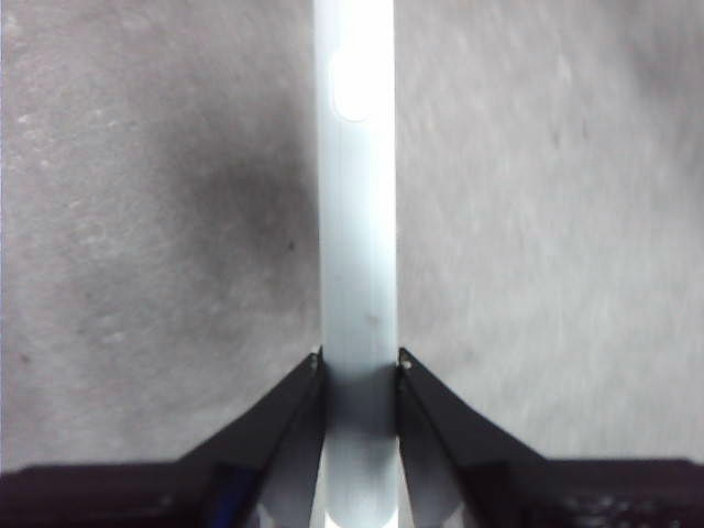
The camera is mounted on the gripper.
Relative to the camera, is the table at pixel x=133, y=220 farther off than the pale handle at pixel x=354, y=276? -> Yes.
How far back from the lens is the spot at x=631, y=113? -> That's 35.5 cm.
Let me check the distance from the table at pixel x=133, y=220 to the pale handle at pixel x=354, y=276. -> My estimate is 21.0 cm.
